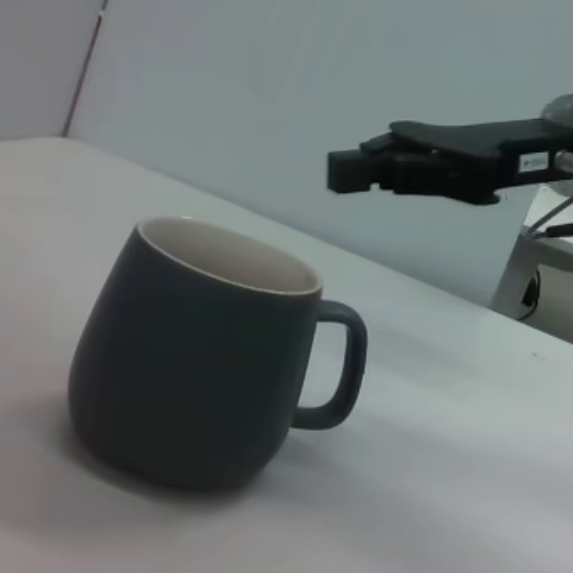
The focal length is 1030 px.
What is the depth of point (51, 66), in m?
0.83
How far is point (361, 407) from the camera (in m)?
0.55
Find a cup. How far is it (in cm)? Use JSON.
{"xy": [187, 378], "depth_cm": 38.4}
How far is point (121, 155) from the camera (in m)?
0.89
